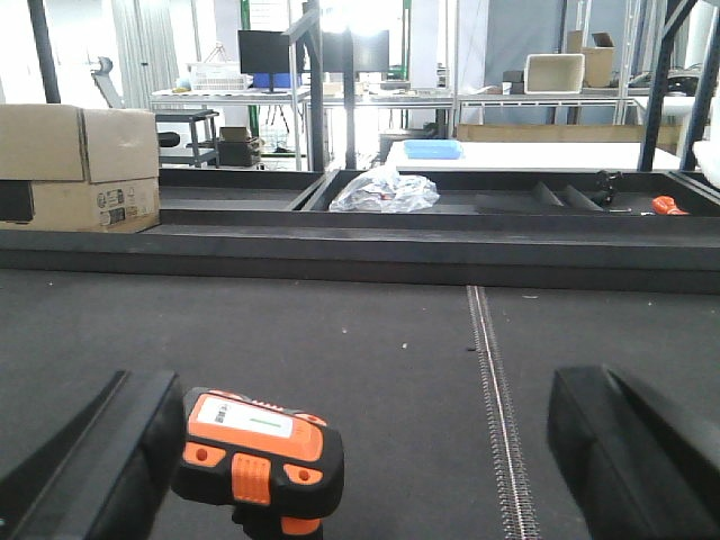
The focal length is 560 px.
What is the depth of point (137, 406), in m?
0.094
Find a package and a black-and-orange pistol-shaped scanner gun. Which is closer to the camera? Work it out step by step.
Package: pixel (384, 190), depth ≈ 165.6 cm
Black-and-orange pistol-shaped scanner gun: pixel (261, 458), depth ≈ 32.0 cm
Depths: 32.0 < 165.6
Closer to the camera: black-and-orange pistol-shaped scanner gun
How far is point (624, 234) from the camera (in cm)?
113.4
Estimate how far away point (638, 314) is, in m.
0.839
